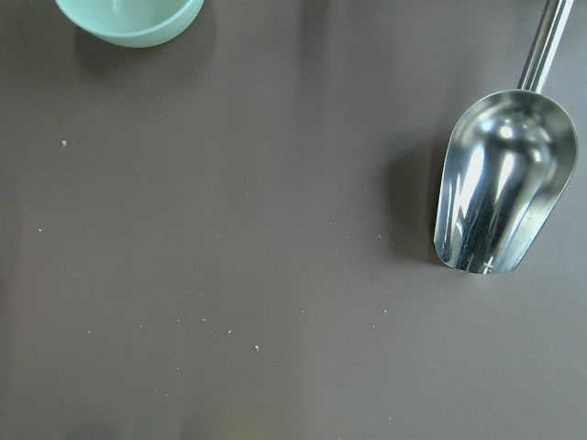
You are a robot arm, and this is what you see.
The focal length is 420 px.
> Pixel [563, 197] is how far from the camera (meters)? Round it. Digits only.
0.36
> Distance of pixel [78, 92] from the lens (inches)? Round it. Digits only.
16
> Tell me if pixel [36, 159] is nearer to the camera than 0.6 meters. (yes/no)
Yes
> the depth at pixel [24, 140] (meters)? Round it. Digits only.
0.39
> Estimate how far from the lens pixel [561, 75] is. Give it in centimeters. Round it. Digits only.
37
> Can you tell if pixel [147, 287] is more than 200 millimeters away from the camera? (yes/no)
Yes
